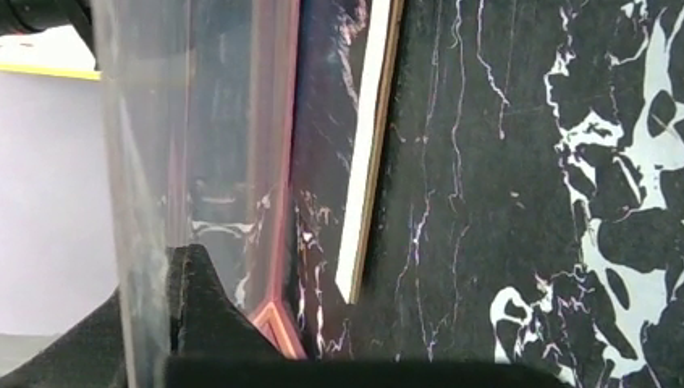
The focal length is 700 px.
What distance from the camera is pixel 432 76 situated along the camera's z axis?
24.9cm

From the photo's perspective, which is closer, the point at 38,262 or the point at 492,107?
the point at 492,107

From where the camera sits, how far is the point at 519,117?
0.674ft

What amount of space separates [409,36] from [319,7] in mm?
86

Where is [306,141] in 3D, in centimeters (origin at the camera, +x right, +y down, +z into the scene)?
(-2.0, -2.8, 37.1)

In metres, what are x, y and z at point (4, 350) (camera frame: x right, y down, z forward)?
(-0.253, 0.119, 0.494)

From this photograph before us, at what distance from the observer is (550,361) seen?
8.13 inches

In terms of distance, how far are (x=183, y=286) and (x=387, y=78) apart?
0.17 m

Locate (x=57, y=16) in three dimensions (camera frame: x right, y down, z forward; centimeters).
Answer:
(-14.7, -9.2, 34.2)

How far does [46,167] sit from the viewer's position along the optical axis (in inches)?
30.02

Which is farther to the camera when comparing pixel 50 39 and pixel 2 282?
pixel 2 282

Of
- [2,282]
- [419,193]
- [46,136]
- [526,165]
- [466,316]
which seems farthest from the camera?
[2,282]

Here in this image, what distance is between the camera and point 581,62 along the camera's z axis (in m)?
0.18

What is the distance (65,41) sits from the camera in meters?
0.64

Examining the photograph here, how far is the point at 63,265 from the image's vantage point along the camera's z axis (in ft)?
2.71

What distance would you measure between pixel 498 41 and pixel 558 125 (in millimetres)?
34

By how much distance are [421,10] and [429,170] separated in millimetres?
56

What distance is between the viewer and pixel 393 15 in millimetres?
257

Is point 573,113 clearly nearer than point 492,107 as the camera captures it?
Yes

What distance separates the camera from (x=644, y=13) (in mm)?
161

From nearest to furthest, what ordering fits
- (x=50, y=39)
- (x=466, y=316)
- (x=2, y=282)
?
(x=466, y=316) → (x=50, y=39) → (x=2, y=282)

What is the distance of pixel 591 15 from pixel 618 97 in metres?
0.02

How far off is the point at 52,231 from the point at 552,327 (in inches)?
28.33
